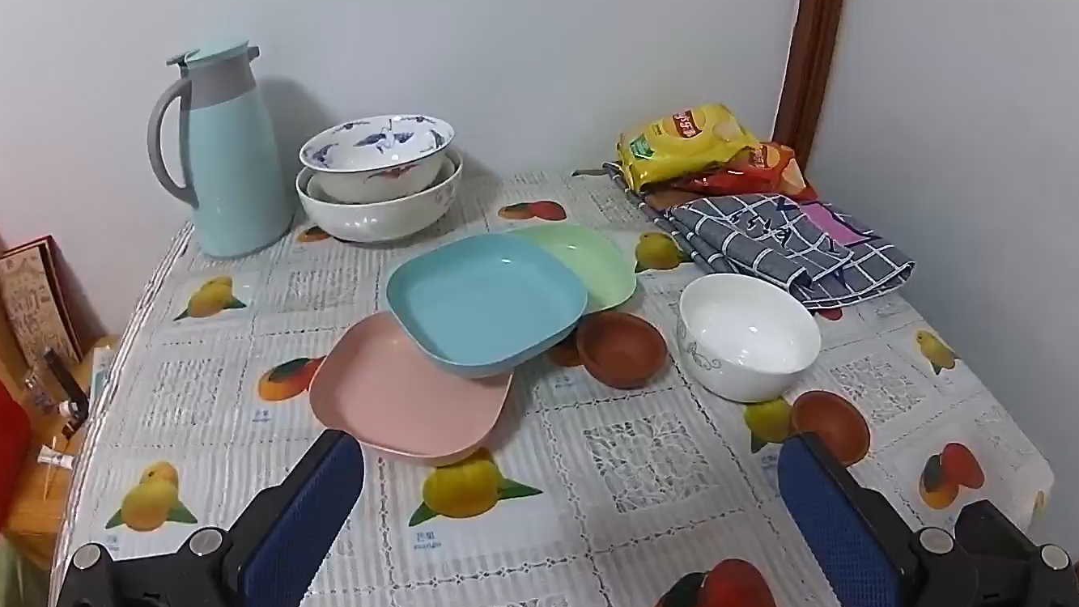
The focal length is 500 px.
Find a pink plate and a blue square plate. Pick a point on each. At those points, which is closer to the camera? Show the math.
Pink plate: pixel (375, 389), depth ≈ 35.4 cm
Blue square plate: pixel (482, 302), depth ≈ 40.4 cm
Comparison: 35.4 < 40.4
Closer: pink plate
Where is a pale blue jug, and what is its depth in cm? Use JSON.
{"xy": [235, 188], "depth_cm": 44.8}
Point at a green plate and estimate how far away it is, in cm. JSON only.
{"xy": [586, 251], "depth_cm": 52.3}
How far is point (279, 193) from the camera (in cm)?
50.8
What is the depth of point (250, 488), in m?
0.28
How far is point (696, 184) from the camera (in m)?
0.65
